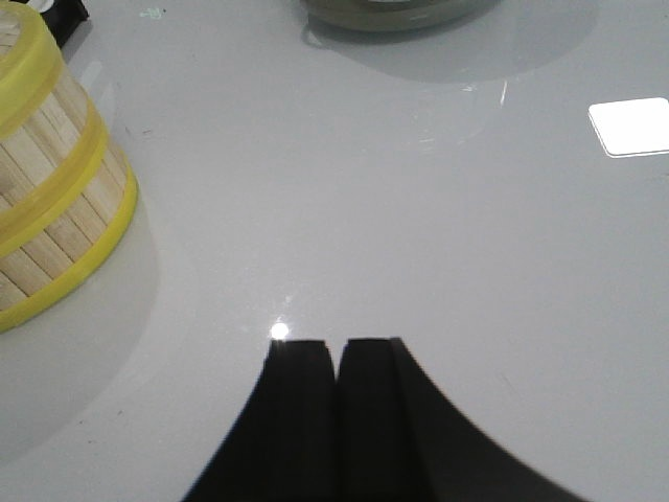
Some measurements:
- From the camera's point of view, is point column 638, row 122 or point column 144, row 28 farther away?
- Looks like point column 144, row 28.
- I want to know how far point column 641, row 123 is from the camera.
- Close to 385 mm.
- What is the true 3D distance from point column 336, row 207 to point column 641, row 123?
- ~235 mm
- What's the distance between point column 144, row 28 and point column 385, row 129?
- About 390 mm.
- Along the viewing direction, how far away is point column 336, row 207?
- Estimated at 379 mm.
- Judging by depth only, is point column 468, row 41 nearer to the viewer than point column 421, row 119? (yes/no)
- No
